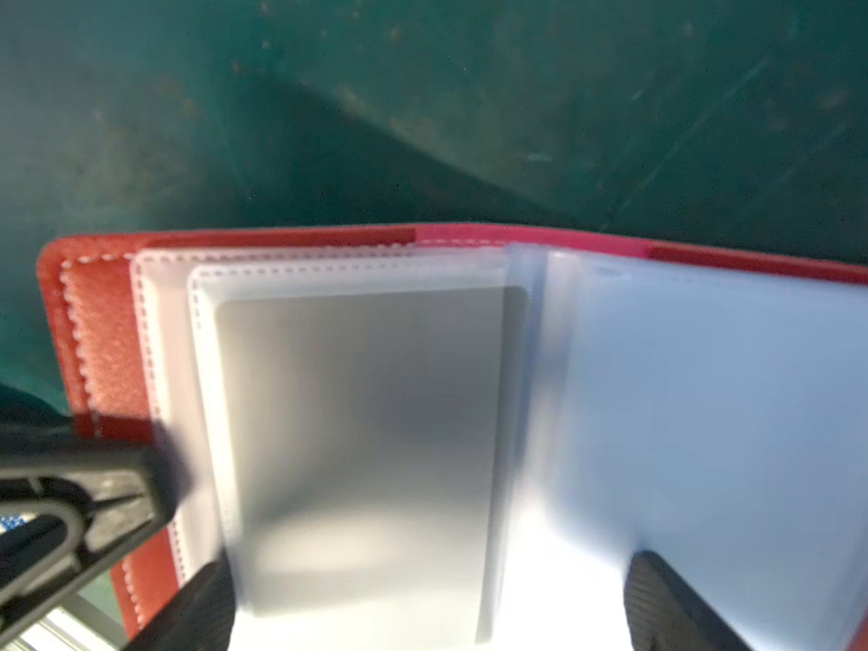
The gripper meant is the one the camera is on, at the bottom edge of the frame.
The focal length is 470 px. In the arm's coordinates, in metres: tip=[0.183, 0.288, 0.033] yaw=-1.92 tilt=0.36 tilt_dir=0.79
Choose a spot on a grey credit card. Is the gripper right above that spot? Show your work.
Grey credit card: pixel (362, 450)
Where the gripper would land: (439, 586)
Offset right in the picture ≈ -0.014 m
Offset up in the picture ≈ 0.030 m
Picture right, in the arm's axes = (cos(yaw), sin(yaw)) = (cos(-1.92), sin(-1.92)) = (-0.342, -0.940)
Picture up, in the arm's axes = (-sin(yaw), cos(yaw)) = (0.940, -0.342)
Move = offset right * picture right + offset up * picture up = -0.014 * (-0.342, -0.940) + 0.030 * (0.940, -0.342) = (0.033, 0.003) m
New position = tip + move = (0.183, 0.288) + (0.033, 0.003) = (0.216, 0.291) m
Distance to move = sqrt(0.033^2 + 0.003^2) = 0.033 m
Lined up (within 0.02 m)? 0.033 >= 0.02, so no
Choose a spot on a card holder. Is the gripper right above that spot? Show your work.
Card holder: pixel (103, 335)
Where the gripper would land: (439, 586)
Offset right in the picture ≈ -0.056 m
Offset up in the picture ≈ 0.051 m
Picture right, in the arm's axes = (cos(yaw), sin(yaw)) = (cos(-1.92), sin(-1.92)) = (-0.342, -0.940)
Picture up, in the arm's axes = (-sin(yaw), cos(yaw)) = (0.940, -0.342)
Move = offset right * picture right + offset up * picture up = -0.056 * (-0.342, -0.940) + 0.051 * (0.940, -0.342) = (0.067, 0.035) m
New position = tip + move = (0.183, 0.288) + (0.067, 0.035) = (0.250, 0.323) m
Distance to move = sqrt(0.067^2 + 0.035^2) = 0.076 m
Lined up (within 0.02 m)? 0.076 >= 0.02, so no
